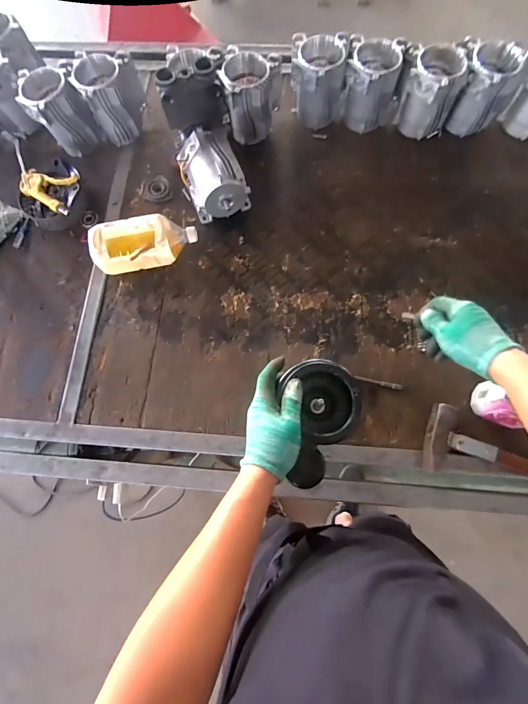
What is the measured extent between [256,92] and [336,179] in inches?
9.60

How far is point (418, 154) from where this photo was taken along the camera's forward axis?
2.525 feet

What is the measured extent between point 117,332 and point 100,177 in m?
0.45

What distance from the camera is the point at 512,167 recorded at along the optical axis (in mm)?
758

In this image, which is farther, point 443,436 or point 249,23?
point 249,23

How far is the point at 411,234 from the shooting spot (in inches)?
28.19

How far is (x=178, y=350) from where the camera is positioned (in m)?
0.66

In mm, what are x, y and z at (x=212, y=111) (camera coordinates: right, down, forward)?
(-99, -459, 622)

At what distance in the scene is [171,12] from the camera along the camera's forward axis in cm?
169.9

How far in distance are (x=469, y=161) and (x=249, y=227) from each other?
0.54 meters

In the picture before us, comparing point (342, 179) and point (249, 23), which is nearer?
point (342, 179)

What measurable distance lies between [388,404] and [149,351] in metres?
0.48

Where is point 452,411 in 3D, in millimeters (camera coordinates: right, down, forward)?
(333, 106, 575)

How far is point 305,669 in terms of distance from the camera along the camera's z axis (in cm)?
22.7

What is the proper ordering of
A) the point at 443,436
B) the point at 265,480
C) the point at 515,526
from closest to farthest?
the point at 265,480 < the point at 443,436 < the point at 515,526

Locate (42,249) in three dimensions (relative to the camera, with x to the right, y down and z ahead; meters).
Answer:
(-0.496, -0.230, 0.728)

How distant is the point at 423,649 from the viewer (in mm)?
252

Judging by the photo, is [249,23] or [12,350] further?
[249,23]

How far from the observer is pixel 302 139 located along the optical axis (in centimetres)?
76.9

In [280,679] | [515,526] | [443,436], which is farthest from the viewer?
[515,526]

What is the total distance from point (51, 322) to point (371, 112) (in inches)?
32.58

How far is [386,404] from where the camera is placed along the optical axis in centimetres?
62.2

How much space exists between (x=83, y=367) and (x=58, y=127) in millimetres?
521
